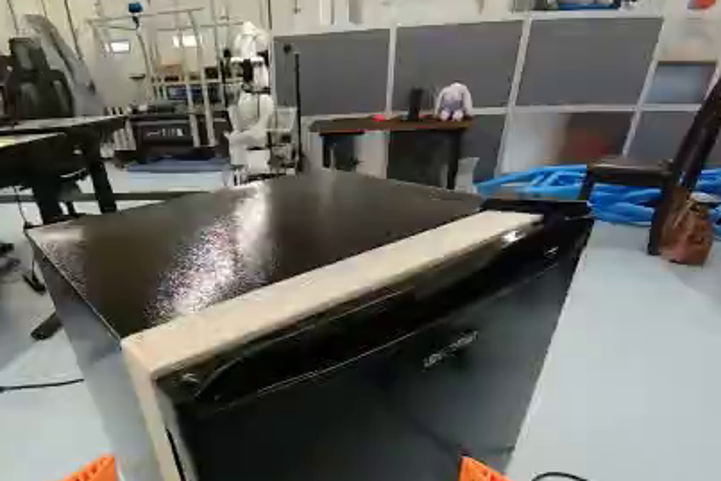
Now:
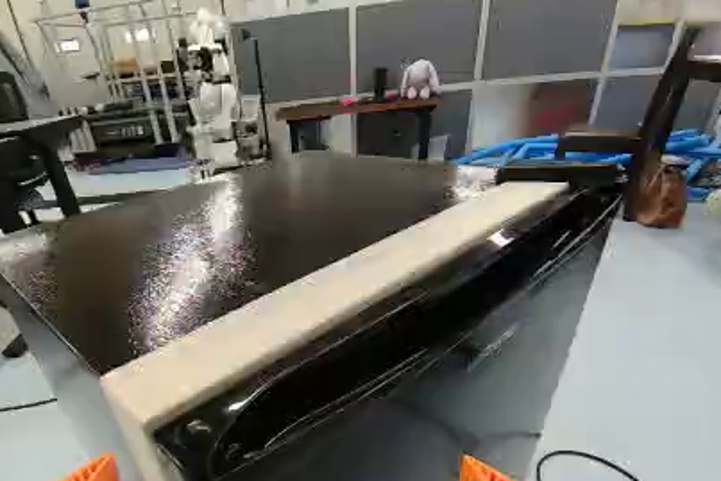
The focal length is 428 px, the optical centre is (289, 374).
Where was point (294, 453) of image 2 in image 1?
[263, 410]
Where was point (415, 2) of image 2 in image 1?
[456, 27]
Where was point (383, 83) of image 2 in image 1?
[418, 103]
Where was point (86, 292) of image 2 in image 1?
[116, 276]
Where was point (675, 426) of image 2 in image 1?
[672, 459]
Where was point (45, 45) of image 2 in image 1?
[97, 45]
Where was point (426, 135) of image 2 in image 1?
[456, 156]
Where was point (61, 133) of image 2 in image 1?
[105, 131]
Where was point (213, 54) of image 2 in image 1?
[255, 66]
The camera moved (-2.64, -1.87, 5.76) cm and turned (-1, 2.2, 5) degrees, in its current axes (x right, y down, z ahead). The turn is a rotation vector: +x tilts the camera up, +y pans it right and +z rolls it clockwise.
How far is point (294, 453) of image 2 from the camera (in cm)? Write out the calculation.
Same point in image 1: (263, 410)
Lens distortion: small
Corrected for the turn = (263, 410) rotated by (1, -2.2, -5) degrees = (249, 405)
Disparity in y = 405 − 453 = -48 px
Pixels from centre = 405 − 374 = 31 px
Depth = (focal length × move down − pixels from centre × move ahead) ÷ disparity = (428 × (-1.87) − 31 × 5.76) ÷ (-48) = (-800.36 − 178.56) ÷ (-48) = -978.92 ÷ (-48) = 20.4 cm
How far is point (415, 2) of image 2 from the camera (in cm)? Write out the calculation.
Same point in image 1: (456, 27)
Lens distortion: small
Corrected for the turn = (456, 27) rotated by (1, -2.2, -5) degrees = (409, 6)
Disparity in x = 409 − 415 = -6 px, too small to triangulate
Depth ≈ 267.7 cm
